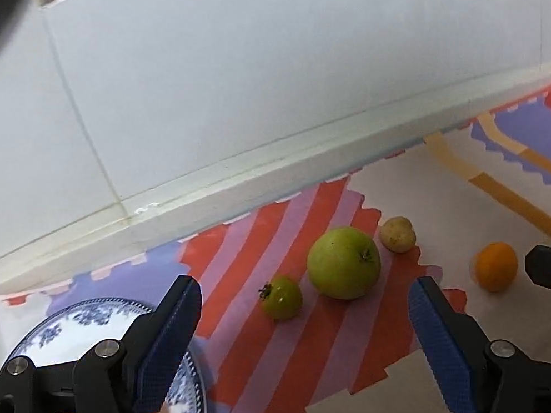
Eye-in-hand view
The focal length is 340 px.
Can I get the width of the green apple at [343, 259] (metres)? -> About 0.049m across.
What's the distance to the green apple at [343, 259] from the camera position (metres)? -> Maybe 0.209m.
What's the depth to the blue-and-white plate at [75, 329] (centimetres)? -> Roughly 22.5cm.
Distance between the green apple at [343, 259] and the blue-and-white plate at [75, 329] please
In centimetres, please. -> Around 23.2cm, point to point.
